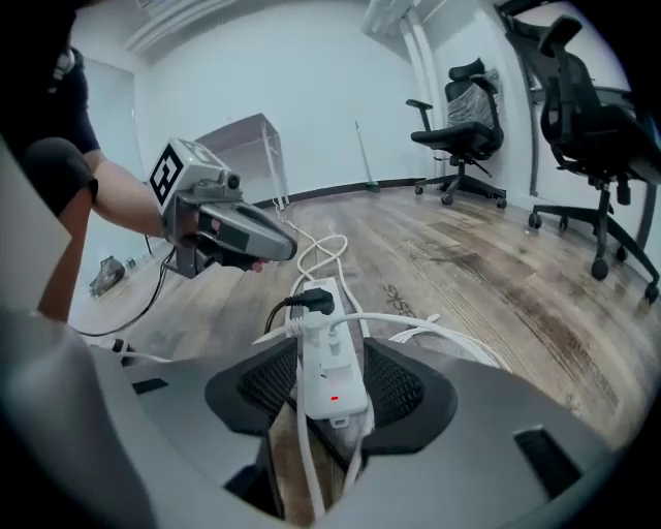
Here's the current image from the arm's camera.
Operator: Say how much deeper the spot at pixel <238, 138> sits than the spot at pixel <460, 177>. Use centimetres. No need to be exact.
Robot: 29
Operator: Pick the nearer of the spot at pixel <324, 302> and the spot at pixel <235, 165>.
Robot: spot at pixel <324, 302>
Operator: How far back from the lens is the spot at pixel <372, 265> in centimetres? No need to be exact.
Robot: 35
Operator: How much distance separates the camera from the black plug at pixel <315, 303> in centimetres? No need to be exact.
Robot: 19
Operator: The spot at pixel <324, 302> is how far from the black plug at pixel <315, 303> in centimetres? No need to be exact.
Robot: 1
